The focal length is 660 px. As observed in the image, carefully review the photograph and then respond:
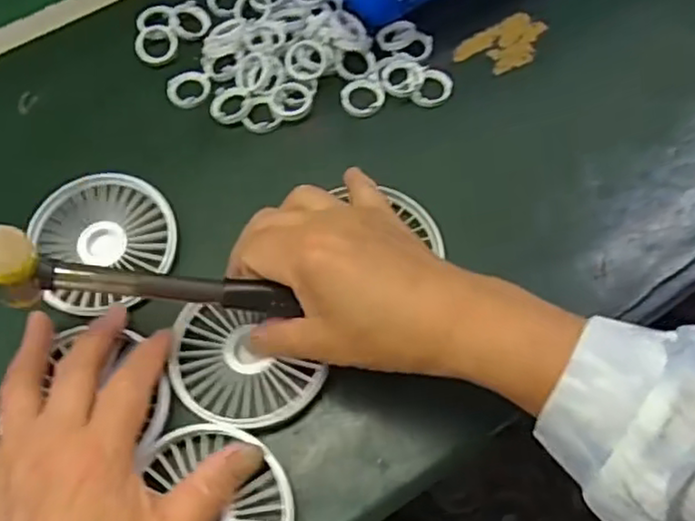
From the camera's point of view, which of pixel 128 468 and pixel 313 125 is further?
pixel 313 125

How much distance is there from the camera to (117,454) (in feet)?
0.99

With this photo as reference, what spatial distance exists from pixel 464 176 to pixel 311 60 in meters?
0.13

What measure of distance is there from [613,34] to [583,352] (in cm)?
27.4

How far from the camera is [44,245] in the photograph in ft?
1.27

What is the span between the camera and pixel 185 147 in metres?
0.42

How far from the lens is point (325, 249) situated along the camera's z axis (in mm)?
303

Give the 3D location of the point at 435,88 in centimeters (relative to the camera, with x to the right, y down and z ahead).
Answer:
(5.8, -11.3, 43.3)

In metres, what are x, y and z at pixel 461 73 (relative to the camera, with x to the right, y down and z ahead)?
(0.076, -0.125, 0.441)

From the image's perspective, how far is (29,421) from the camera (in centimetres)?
31.5

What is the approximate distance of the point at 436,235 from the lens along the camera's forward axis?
0.39 meters

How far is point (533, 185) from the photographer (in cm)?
41.5

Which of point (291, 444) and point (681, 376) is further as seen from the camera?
point (291, 444)

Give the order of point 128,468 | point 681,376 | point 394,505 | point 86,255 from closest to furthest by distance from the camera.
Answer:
point 681,376 < point 128,468 < point 394,505 < point 86,255

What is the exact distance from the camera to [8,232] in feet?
0.92

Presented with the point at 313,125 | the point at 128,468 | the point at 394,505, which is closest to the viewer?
the point at 128,468

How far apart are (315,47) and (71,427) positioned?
0.28 m

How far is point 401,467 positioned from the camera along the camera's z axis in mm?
340

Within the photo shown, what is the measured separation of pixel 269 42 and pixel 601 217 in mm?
243

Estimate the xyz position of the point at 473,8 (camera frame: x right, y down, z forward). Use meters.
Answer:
(0.089, -0.178, 0.465)

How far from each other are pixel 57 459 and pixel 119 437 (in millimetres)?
28

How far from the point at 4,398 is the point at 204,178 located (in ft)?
0.56

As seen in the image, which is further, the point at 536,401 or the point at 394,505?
the point at 394,505
